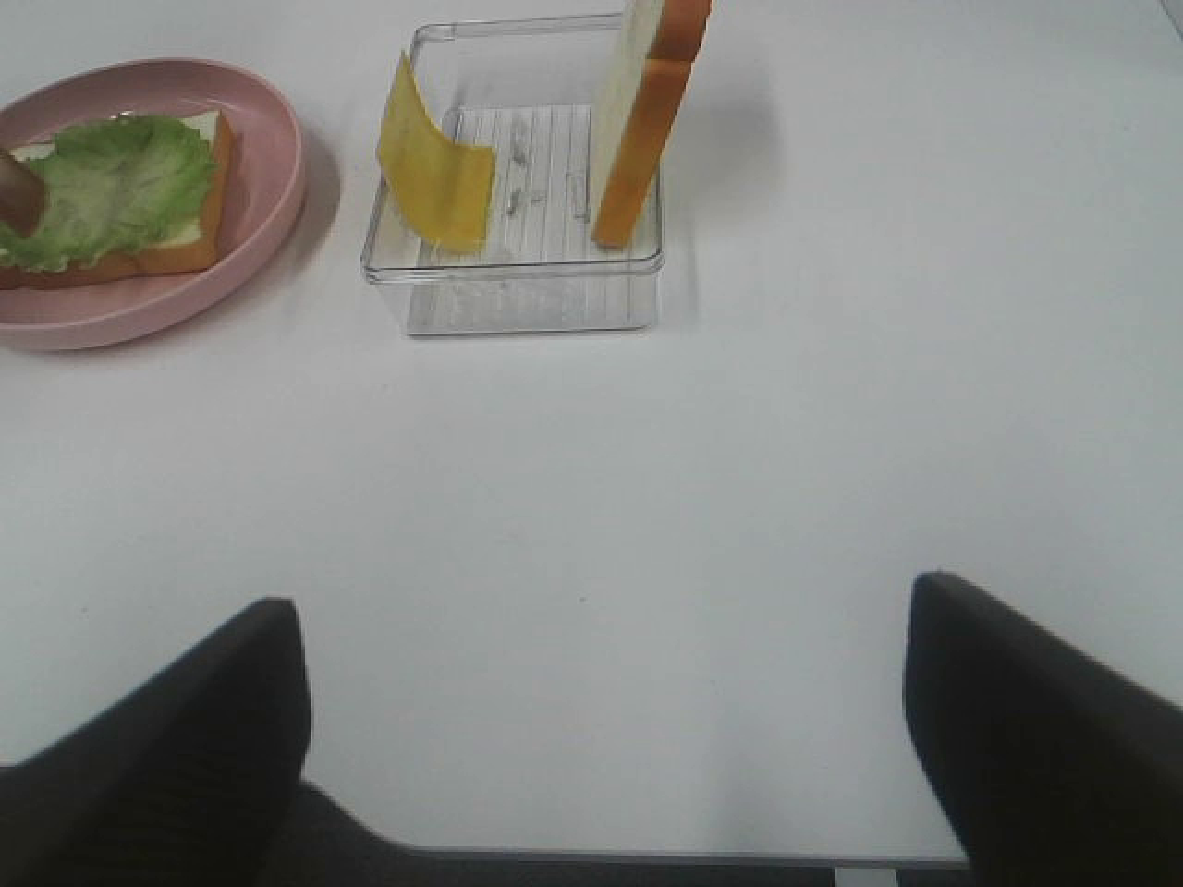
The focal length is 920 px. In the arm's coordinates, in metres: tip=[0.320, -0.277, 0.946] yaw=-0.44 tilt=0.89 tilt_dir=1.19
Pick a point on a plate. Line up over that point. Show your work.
Plate: pixel (111, 324)
Spot straight below the gripper: (627, 832)
Error right in the picture ≈ -0.234 m
Error up in the picture ≈ 0.220 m
Picture right, in the arm's axes = (cos(yaw), sin(yaw)) = (cos(-0.44), sin(-0.44)) = (0.905, -0.426)
Picture up, in the arm's axes = (-sin(yaw), cos(yaw)) = (0.426, 0.905)
Move = error right × picture right + error up × picture up = -0.234 × (0.905, -0.426) + 0.220 × (0.426, 0.905) = (-0.118, 0.299) m
Target = tip + move = (0.320, -0.277) + (-0.118, 0.299) = (0.202, 0.022) m
Distance to move = √((-0.118)² + 0.299²) = 0.321 m
Lined up to begin with (within 0.02 m)? 0.321 ≥ 0.02, so no
